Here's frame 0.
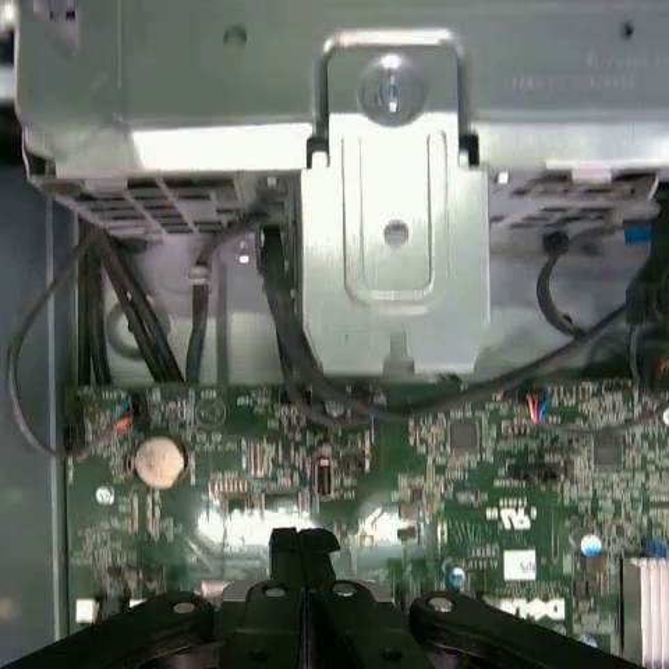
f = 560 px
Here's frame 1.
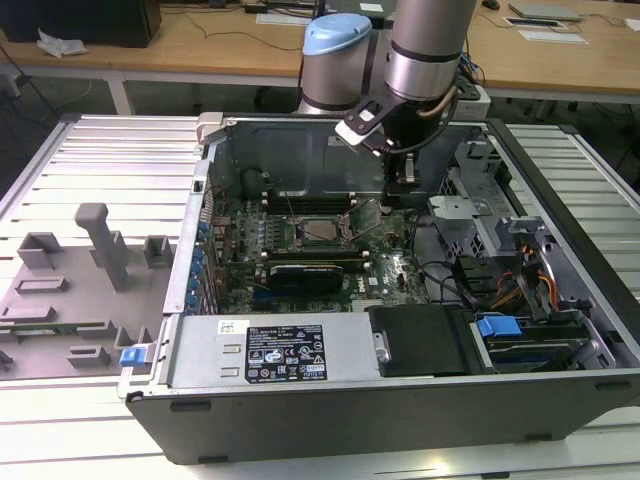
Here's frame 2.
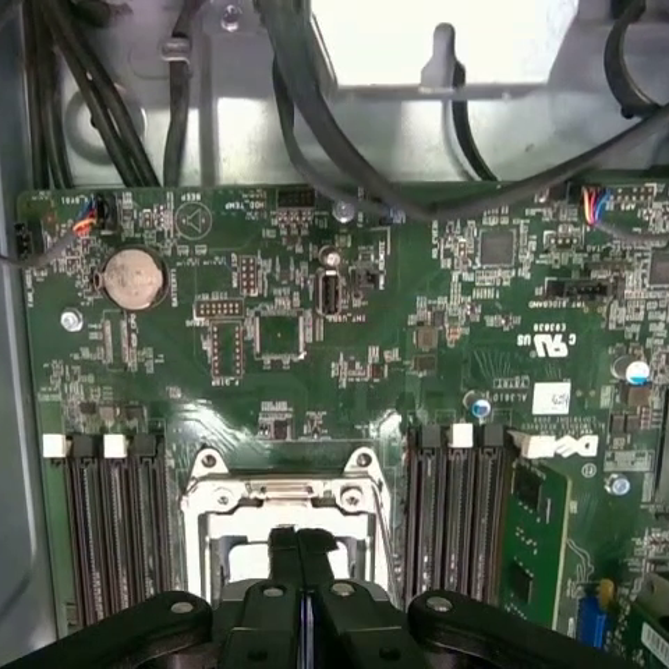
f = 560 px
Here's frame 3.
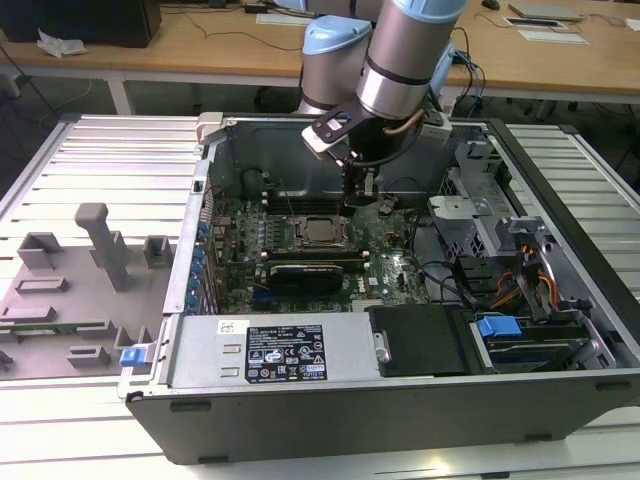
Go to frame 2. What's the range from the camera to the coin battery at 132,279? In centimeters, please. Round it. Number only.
18
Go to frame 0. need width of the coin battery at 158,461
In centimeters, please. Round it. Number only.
2
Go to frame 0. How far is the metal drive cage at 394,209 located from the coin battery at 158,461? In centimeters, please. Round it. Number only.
14
